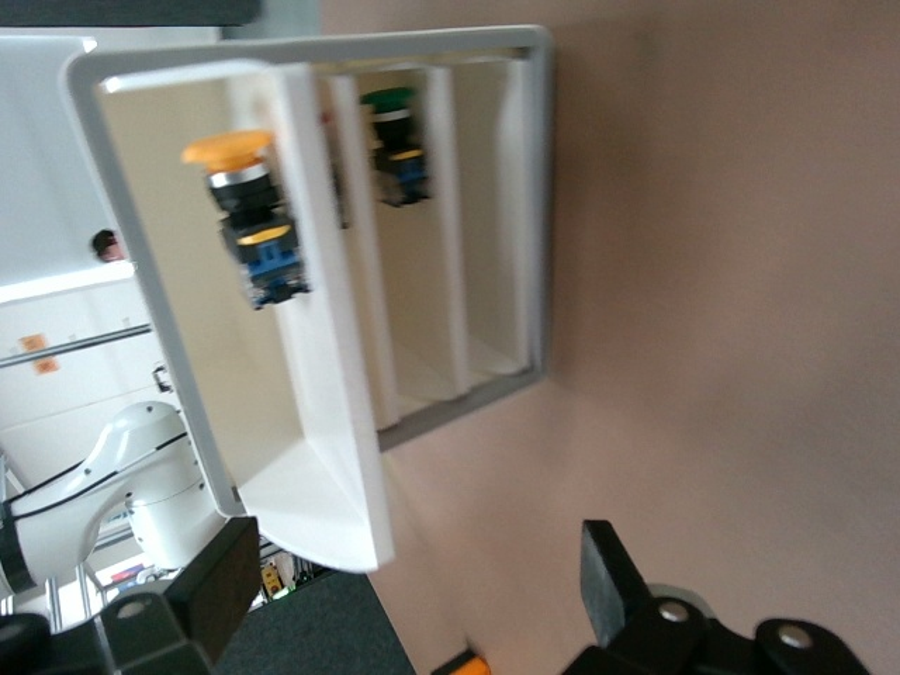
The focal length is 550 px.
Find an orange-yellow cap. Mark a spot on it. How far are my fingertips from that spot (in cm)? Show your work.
Where the fingertips would meet: at (420, 549), depth ≈ 16.4 cm
Orange-yellow cap: at (232, 151), depth ≈ 25.2 cm
Forward = object depth - fingertip depth = 25.2 - 16.4 = 8.8 cm
Right of the fingertips ≈ -9.3 cm
Down from the fingertips ≈ -15.2 cm
Total distance = sqrt(forward^2 + right^2 + down^2) = sqrt(8.8^2 + (-9.3)^2 + (-15.2)^2) = 19.9 cm
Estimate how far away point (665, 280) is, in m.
0.354
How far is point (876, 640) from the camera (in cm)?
30.1
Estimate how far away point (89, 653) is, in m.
0.098
